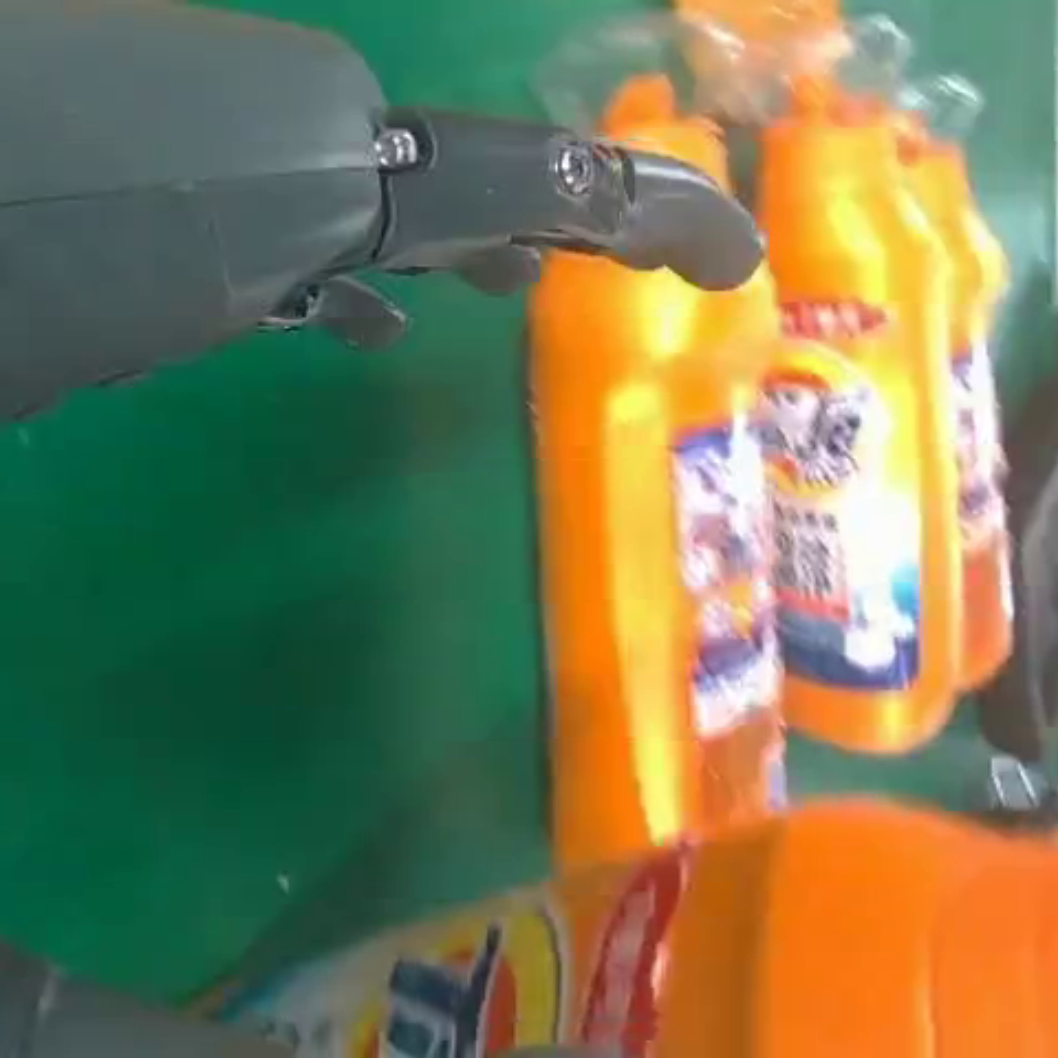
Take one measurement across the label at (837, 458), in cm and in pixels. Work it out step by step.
Real size ~ 16.0 cm
Edge pixels: (823, 306), (858, 688)
Size in the image = sqrt((858 - 823)**2 + (688 - 306)**2) = 384 px
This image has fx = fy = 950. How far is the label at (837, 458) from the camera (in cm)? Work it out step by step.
Distance = focal length * real size / size in the image = 950 * 16.0 / 384 = 39.6 cm
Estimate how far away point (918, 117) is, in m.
0.419
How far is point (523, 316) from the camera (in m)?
0.317
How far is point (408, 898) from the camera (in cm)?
31.4
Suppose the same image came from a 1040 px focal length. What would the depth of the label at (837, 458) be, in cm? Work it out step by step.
Distance = focal length * real size / size in the image = 1040 * 16.0 / 384 = 43.3 cm
